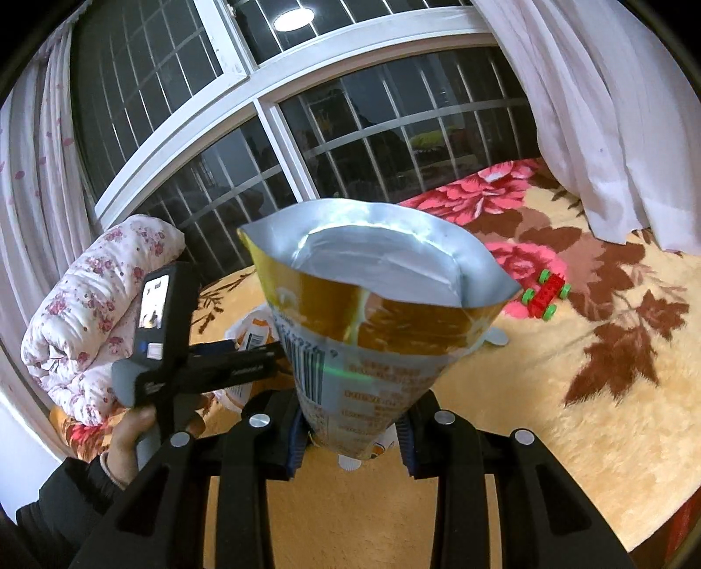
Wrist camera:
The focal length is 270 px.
[request] How far does the red toy car @ (546,298) lie from the point of view of this shot (cm)?
[reply] 23.9
[request] If I drew a straight line from the red toy car @ (546,298) to the yellow foil bag @ (377,315), how long would it be (cm)?
[reply] 28.3
[request] From the camera's viewpoint, is the yellow foil bag @ (377,315) closer in than the spot at (175,191)?
[reply] Yes
